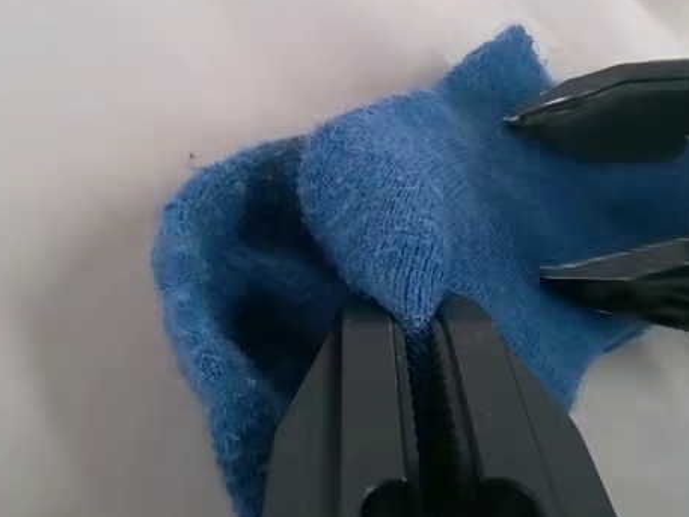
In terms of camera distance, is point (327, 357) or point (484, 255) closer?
point (327, 357)

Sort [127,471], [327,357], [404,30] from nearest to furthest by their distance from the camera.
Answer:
[327,357] < [127,471] < [404,30]

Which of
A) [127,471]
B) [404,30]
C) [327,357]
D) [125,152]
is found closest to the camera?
[327,357]

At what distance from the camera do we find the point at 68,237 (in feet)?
0.361

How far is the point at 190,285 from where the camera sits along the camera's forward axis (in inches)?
3.64

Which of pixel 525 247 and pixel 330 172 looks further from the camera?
pixel 525 247

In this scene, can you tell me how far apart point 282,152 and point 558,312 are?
76 millimetres

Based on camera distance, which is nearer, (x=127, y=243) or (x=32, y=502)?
(x=32, y=502)

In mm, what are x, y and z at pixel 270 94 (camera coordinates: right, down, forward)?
(-19, -42, 153)

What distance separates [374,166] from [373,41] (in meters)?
0.102

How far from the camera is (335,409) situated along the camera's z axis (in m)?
0.066

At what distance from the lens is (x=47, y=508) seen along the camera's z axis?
0.296 feet

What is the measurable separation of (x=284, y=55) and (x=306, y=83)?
10mm

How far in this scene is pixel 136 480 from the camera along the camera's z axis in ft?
0.315

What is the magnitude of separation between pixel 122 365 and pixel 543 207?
112mm

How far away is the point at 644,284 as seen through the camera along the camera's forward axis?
13.0 centimetres

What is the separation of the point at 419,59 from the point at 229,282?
4.77 inches

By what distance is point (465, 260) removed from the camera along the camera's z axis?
0.419 ft

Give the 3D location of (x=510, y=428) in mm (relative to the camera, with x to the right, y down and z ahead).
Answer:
(18, 19, 65)

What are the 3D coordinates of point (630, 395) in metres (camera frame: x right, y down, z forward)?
(0.080, 0.038, 0.164)

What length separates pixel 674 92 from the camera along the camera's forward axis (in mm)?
156

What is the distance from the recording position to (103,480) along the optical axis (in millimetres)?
94

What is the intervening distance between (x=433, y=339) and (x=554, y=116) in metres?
0.112
